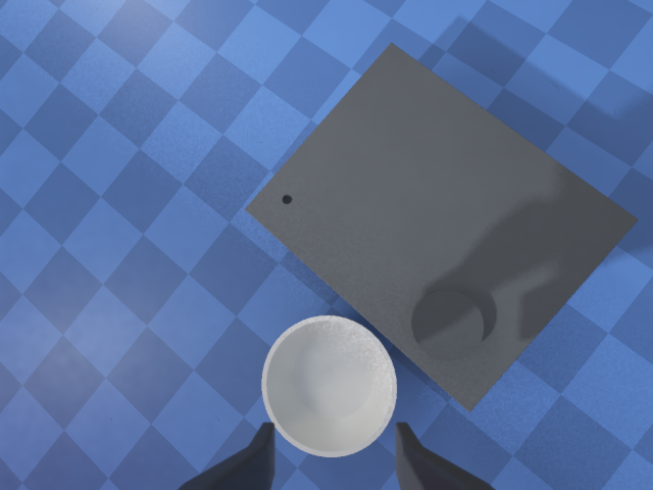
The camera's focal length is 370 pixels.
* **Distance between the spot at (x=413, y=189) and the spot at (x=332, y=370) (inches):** 5.4
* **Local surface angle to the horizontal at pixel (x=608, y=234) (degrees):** 0
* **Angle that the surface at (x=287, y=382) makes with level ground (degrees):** 45
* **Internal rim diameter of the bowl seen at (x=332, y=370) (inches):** 3.2
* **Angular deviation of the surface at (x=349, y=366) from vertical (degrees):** 90
